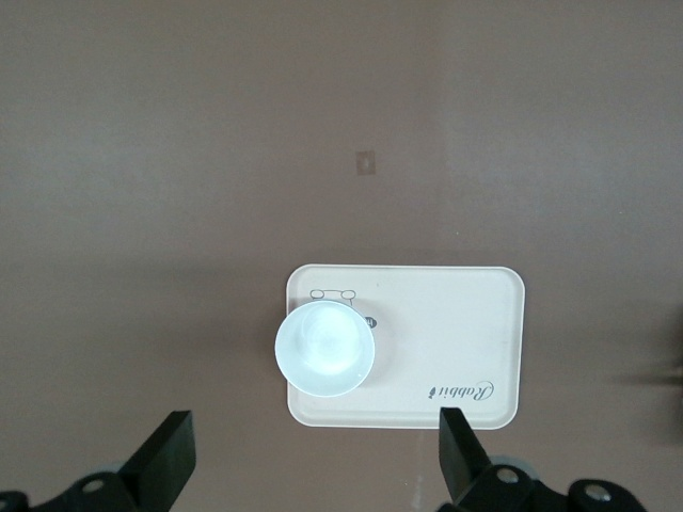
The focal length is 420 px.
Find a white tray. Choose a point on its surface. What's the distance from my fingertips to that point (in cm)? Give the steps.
Where the fingertips would meet: at (318, 416), depth ≈ 16.4 cm
White tray: at (444, 322), depth ≈ 54.1 cm
Ahead = object depth − fingertip depth = 54.1 − 16.4 = 37.7 cm
Right of the fingertips ≈ 14.1 cm
Down from the fingertips ≈ 1.9 cm
Distance = √(ahead² + right² + down²) = √(37.7² + 14.1² + 1.9²) = 40.3 cm
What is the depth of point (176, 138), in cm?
52.5
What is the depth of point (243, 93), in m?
0.52
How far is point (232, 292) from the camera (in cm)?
54.6
